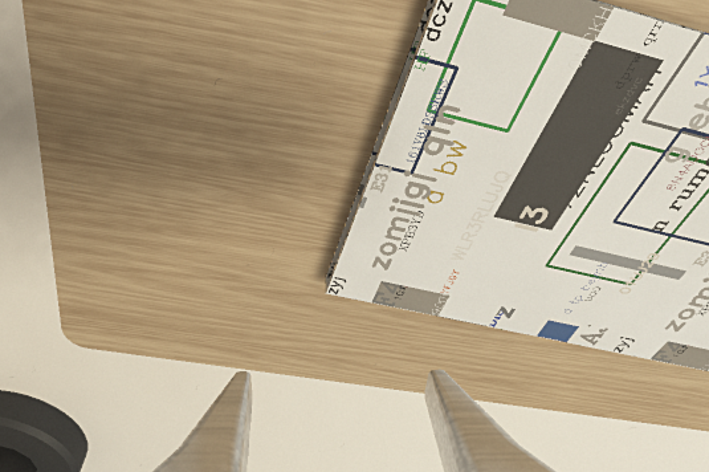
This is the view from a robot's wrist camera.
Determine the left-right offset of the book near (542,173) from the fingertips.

85 millimetres right.

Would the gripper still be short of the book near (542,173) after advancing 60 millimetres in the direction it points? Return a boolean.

True

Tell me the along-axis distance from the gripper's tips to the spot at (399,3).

108 millimetres.

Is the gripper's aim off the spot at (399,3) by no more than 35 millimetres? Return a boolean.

False

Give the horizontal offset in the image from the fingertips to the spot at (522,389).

119 millimetres right.

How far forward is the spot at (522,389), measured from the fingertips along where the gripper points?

108 millimetres.

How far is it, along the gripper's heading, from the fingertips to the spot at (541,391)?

108 millimetres.

